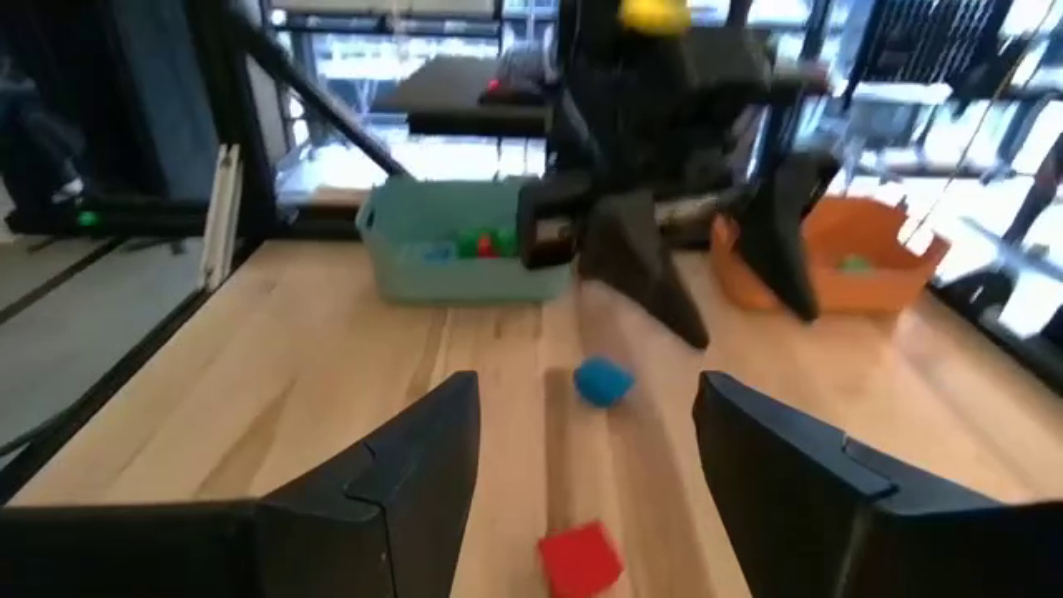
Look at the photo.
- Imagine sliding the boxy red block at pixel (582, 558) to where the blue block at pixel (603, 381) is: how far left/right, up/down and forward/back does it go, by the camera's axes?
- right by 2.4 cm, up by 7.3 cm, forward by 11.8 cm
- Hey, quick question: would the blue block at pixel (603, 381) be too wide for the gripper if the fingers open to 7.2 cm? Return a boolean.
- false
